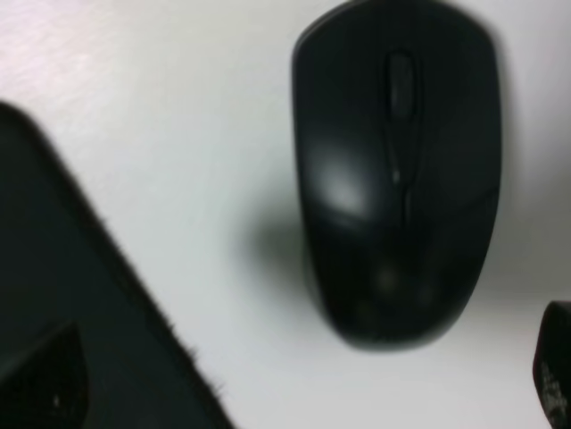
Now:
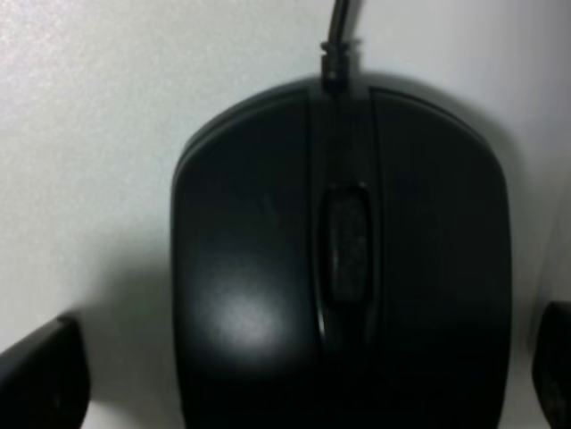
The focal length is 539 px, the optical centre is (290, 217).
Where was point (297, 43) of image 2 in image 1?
out of view
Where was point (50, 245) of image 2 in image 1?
[201, 125]
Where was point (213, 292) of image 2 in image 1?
[313, 129]
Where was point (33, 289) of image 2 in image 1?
[189, 156]
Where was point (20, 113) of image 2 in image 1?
[189, 36]
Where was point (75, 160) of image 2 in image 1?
[220, 66]
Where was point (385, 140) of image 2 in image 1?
[414, 32]
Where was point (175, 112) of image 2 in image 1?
[281, 31]
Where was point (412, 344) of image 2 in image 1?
[436, 155]
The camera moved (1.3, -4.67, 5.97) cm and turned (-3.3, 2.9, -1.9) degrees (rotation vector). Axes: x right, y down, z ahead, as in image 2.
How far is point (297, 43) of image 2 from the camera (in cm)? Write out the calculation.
Match in image 1: out of view, so can't triangulate
Estimated depth ~ 9.9 cm
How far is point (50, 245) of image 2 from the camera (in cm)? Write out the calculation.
Match in image 1: (201, 125)
Lens distortion: small
With the camera's turn undone = (201, 125) rotated by (3.3, -2.9, 1.9) degrees = (175, 88)
Parallax in y = 88 - 245 = -157 px
Pixels from centre = 88 - 217 = -129 px
Depth = (focal length * move down - pixels from centre * move ahead) / parallax = (539 * (-4.67) - (-129) * 5.97) / (-157) = (-2517.13 - (-770.13)) / (-157) = -1747 / (-157) = 11.1 cm
